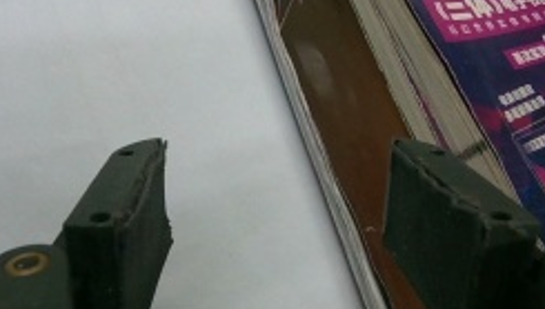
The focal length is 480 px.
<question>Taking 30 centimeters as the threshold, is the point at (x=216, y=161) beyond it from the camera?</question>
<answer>no</answer>
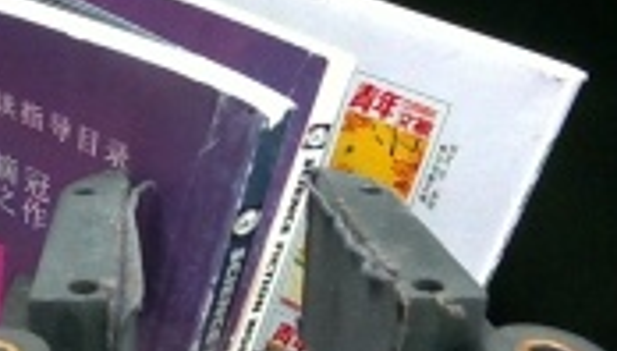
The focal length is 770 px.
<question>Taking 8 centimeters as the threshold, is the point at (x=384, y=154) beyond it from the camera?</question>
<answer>yes</answer>
